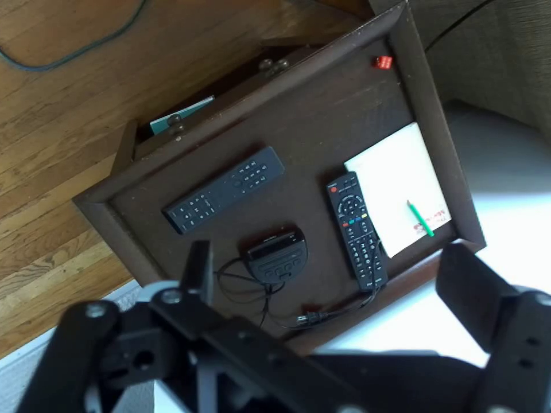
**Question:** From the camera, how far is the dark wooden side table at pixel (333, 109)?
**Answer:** about 60.7 cm

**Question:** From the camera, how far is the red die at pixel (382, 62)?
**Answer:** about 59.3 cm

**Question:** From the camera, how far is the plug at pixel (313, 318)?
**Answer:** about 71.5 cm

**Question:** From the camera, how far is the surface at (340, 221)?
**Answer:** about 64.7 cm

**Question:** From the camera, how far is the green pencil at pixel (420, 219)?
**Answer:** about 70.1 cm

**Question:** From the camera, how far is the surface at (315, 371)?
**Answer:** about 7.9 cm

